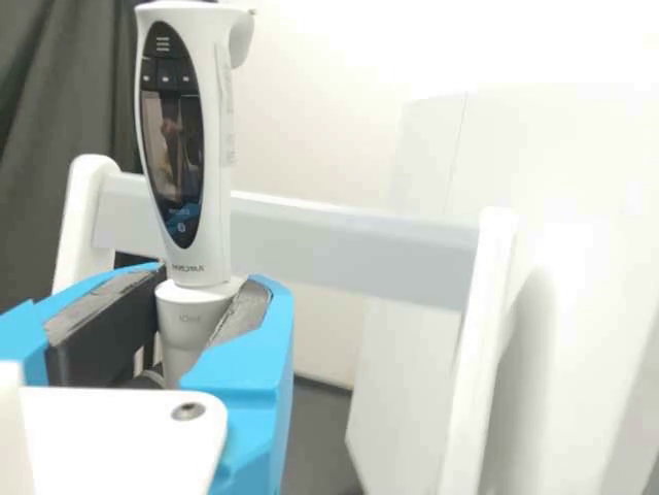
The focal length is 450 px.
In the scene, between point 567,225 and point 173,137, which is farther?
point 567,225

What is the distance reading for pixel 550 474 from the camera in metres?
0.266

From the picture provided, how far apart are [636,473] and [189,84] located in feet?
0.927

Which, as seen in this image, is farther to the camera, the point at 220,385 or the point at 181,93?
the point at 181,93

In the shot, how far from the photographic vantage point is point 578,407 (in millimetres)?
251

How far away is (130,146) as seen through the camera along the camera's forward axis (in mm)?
1103

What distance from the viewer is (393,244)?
0.897 ft

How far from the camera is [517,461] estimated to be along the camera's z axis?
29.2 centimetres

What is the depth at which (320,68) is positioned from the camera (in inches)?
39.71

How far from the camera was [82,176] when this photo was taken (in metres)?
0.313

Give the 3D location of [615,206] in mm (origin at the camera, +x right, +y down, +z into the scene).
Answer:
(147, -21, 237)

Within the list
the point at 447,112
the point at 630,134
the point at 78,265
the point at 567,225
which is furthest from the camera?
the point at 447,112

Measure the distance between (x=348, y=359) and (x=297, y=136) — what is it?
53.2 centimetres

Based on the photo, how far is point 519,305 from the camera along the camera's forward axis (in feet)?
0.986

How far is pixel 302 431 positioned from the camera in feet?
2.234

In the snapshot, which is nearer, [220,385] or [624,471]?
[220,385]

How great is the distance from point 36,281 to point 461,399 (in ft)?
3.405

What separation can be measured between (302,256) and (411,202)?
21.6 cm

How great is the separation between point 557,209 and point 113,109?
42.09 inches

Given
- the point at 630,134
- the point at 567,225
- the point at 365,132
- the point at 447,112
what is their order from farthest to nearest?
the point at 365,132, the point at 447,112, the point at 567,225, the point at 630,134

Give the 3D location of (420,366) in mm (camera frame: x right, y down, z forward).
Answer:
(80, 110, 416)

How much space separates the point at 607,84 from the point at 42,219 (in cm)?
108.1

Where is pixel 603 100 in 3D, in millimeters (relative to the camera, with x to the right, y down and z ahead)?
(148, -80, 248)
